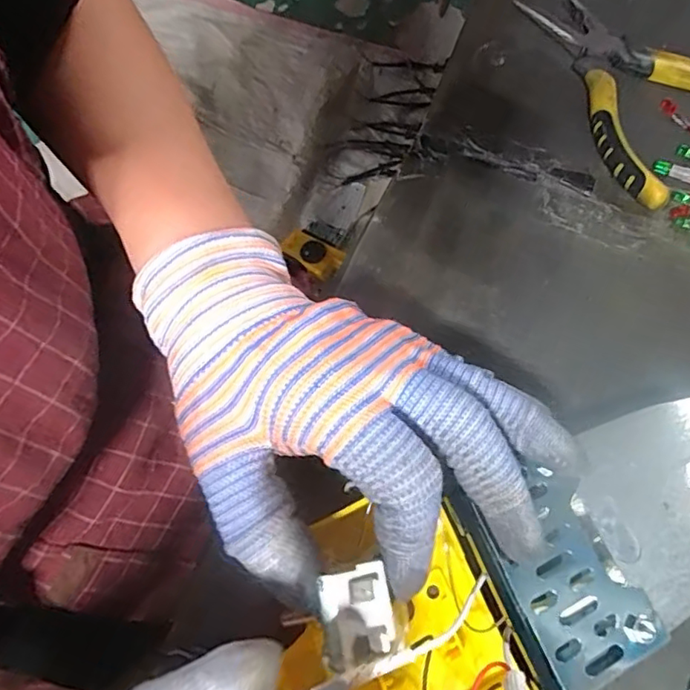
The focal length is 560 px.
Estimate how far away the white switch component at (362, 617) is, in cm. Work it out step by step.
Edge pixels: (357, 564), (357, 668)
Physical size: about 3.2 cm
Size in pixels = 668 - 564 = 104 px
Depth = focal length * physical size / size in pixels = 560 * 3.2 / 104 = 17.2 cm
